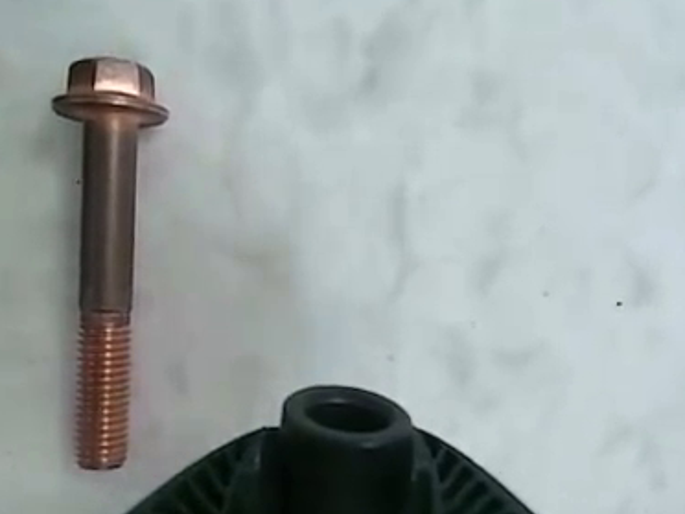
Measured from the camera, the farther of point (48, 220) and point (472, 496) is point (48, 220).
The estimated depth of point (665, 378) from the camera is 15 cm.
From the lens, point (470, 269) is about 16 cm away.
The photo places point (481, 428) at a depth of 15 cm.
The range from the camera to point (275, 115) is 16 cm.
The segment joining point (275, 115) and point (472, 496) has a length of 8 cm.
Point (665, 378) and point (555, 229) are 4 cm apart.
